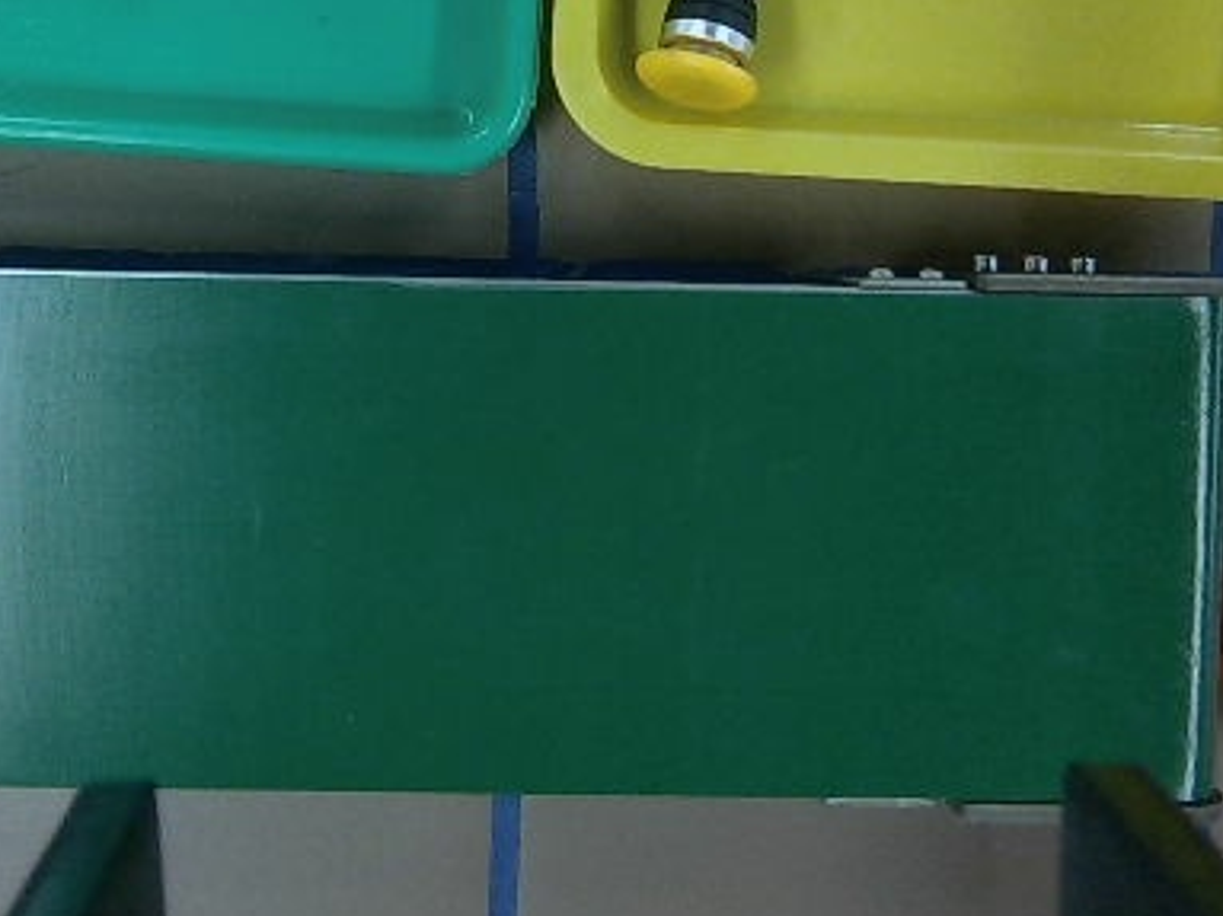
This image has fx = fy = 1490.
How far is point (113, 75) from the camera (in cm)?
48.8
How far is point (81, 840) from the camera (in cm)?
13.2
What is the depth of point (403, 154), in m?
0.468
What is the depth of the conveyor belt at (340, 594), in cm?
43.7
